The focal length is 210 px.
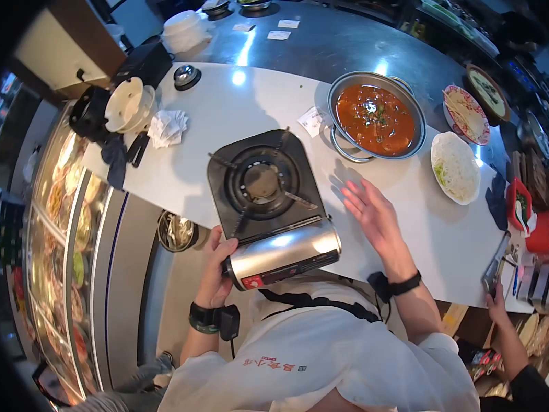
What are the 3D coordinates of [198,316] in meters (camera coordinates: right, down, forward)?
(-0.138, 0.191, 0.318)

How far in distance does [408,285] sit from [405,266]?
0.122ft

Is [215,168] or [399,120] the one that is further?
[399,120]

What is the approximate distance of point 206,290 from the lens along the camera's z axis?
31.7 cm

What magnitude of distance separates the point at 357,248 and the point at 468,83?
0.855 m

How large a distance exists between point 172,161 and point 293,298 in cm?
44.5

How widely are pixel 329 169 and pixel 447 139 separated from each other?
1.151ft

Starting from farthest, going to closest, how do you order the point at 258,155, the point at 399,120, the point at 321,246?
the point at 399,120 → the point at 258,155 → the point at 321,246

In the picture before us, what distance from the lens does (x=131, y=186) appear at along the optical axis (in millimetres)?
510

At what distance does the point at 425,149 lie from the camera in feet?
1.431

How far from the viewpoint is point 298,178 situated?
0.336m

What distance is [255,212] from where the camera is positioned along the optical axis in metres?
0.349

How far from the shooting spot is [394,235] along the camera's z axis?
319 millimetres

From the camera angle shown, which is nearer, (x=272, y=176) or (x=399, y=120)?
(x=272, y=176)

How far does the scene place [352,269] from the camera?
16.56 inches

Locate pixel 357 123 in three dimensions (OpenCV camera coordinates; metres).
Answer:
(0.191, -0.193, 0.438)

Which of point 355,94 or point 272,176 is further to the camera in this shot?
point 355,94

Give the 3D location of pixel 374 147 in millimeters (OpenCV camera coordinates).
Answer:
(224, -136, 427)

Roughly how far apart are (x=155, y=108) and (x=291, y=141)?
0.446 meters

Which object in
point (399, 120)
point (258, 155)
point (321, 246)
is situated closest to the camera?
point (321, 246)

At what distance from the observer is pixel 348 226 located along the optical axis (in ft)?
1.451

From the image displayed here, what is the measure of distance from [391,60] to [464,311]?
1376mm

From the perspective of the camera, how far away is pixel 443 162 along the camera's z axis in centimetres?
38.9
